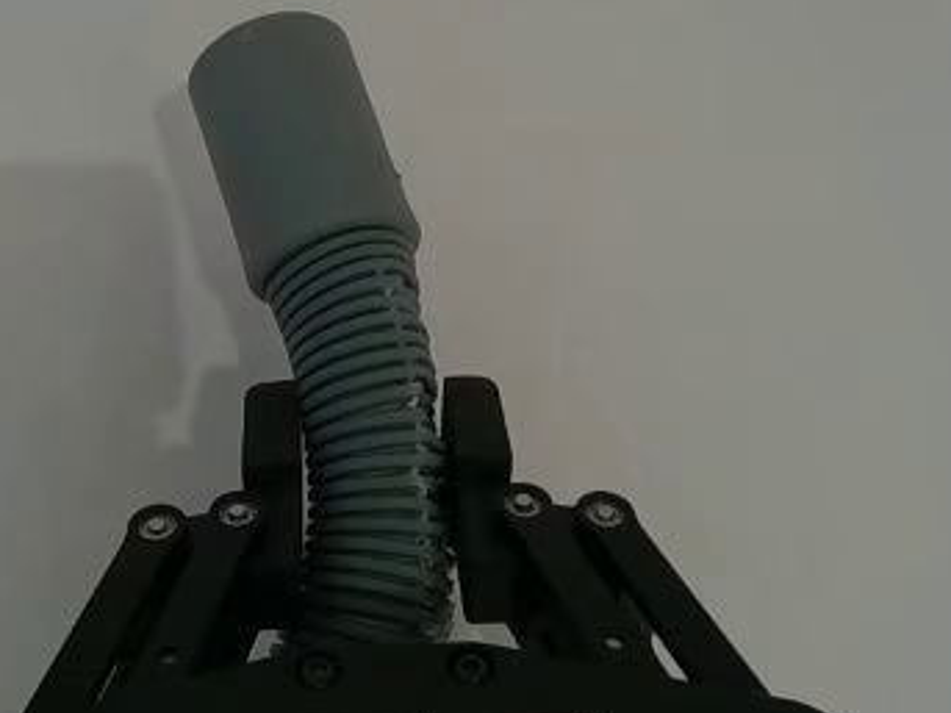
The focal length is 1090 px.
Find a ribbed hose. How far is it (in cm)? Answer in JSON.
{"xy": [342, 295], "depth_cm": 16.5}
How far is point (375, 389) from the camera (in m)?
0.162
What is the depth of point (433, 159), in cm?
22.9
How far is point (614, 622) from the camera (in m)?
0.136
